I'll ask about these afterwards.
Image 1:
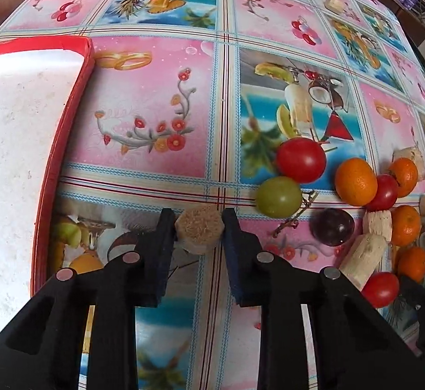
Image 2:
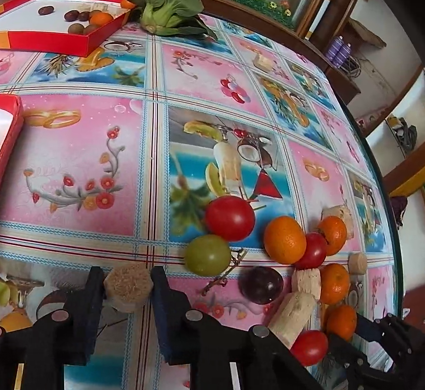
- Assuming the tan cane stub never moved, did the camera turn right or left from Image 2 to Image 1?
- Left
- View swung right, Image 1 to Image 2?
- Yes
